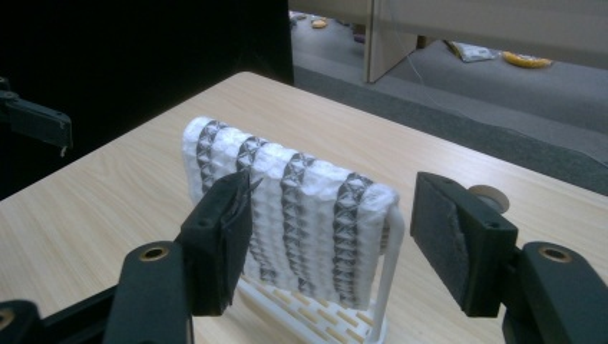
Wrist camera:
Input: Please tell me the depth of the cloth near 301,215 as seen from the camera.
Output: Around 173 mm.
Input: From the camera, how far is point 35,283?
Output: 353 mm from the camera.
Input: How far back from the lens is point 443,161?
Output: Its depth is about 439 mm.
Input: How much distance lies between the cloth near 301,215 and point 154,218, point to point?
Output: It comes to 306 mm.
